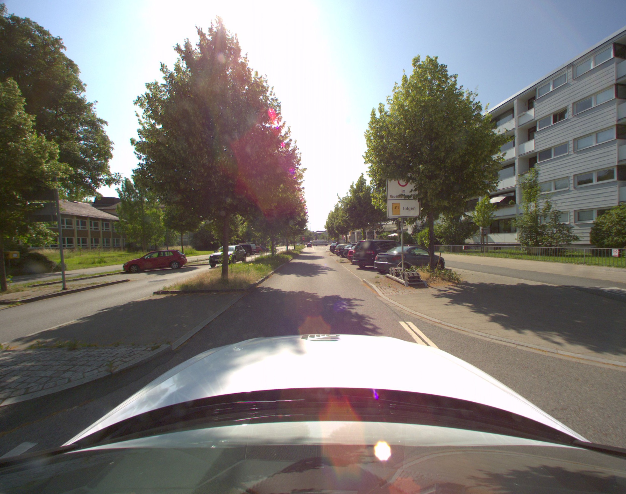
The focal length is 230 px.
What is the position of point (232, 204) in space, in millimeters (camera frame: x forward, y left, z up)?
(8666, 3145, 1512)

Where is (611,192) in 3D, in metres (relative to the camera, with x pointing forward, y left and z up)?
(15.73, -19.73, 3.54)

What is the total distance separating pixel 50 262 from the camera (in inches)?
665

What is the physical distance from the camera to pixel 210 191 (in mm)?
7713

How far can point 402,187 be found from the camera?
8.56 meters

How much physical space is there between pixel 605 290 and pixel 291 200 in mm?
16673

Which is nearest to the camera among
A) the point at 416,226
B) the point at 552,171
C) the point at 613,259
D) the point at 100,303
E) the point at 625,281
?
the point at 100,303

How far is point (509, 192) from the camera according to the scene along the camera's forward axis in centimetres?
2486

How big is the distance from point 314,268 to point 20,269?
1898 centimetres

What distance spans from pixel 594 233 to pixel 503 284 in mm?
13116

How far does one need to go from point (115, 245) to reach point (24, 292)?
60.7 metres

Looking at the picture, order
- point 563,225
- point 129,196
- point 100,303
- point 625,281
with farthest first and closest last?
1. point 129,196
2. point 563,225
3. point 625,281
4. point 100,303

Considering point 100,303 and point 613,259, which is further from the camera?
point 613,259

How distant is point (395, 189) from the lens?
8.54 metres

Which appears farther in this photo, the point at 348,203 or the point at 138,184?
the point at 348,203

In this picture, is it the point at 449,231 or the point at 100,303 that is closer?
the point at 100,303

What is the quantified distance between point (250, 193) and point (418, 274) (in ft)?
20.2

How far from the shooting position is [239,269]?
32.7ft

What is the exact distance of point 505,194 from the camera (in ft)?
75.7

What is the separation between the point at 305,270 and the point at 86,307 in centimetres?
844

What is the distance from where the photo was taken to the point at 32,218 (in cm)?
874

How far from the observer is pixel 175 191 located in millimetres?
7935

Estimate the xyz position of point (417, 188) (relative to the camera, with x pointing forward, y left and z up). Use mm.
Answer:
(8146, -3479, 1980)
